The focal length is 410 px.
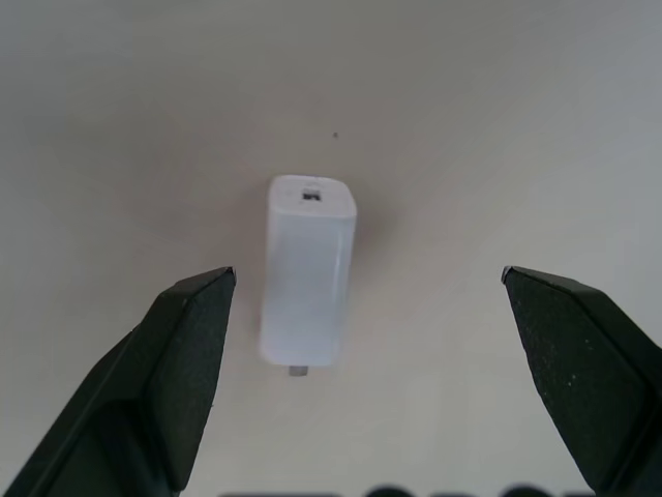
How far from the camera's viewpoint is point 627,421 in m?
0.06

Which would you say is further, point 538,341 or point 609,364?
point 538,341

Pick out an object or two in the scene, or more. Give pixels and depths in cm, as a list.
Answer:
- white charger (305, 271): 10.8 cm

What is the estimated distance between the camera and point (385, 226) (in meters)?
0.13

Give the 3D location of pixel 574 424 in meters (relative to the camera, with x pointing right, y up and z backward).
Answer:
(0.045, -0.033, -0.076)

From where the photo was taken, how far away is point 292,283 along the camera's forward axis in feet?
0.36

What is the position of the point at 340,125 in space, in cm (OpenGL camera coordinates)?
(0.3, 3.6, -12.0)

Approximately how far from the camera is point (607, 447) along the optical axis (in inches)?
2.64

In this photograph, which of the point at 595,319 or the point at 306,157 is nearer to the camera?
the point at 595,319

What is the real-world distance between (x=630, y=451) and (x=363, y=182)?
0.09 meters

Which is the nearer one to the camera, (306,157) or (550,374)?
(550,374)

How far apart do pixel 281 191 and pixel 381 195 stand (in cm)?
3.3

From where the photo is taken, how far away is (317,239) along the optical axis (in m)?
0.10

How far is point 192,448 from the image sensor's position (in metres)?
0.07

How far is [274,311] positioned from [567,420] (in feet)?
0.24

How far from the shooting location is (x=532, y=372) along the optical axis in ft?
0.30

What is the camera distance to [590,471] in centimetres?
7.2
